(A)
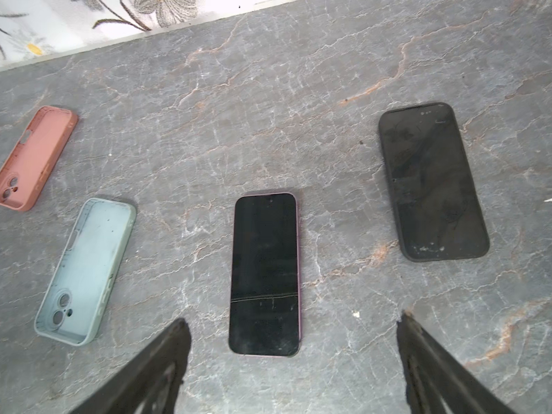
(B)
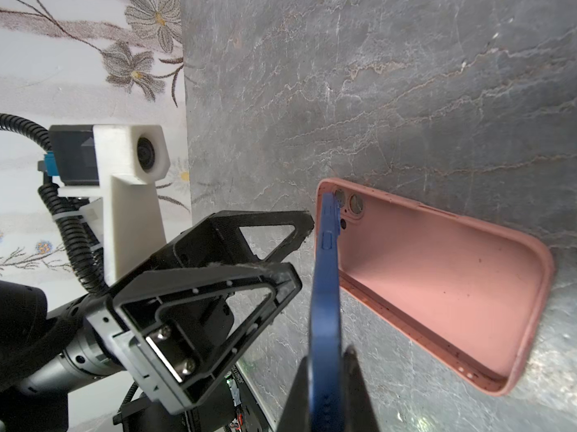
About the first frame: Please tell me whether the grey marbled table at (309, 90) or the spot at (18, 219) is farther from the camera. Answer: The spot at (18, 219) is further.
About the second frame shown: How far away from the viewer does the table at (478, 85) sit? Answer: I'd say 118 millimetres.
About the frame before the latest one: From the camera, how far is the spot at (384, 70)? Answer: Its depth is about 269 millimetres.
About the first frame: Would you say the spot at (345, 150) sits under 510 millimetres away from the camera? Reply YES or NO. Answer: YES
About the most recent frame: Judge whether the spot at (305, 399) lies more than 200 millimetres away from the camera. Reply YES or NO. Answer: NO
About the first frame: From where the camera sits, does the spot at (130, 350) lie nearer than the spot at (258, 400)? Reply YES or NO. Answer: NO
